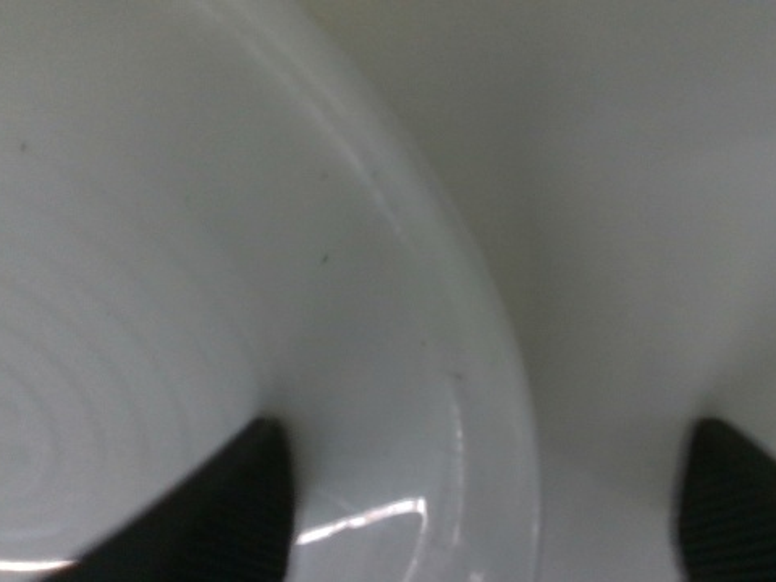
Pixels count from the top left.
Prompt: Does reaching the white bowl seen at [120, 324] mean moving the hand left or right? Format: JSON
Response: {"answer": "left"}

